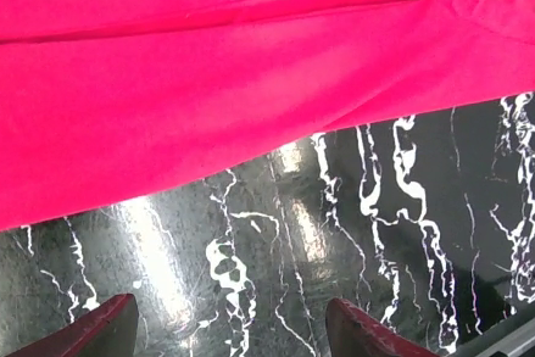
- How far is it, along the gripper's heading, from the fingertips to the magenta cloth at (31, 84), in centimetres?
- 14.4 cm
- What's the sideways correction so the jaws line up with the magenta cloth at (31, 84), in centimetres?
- 10.8 cm to the left
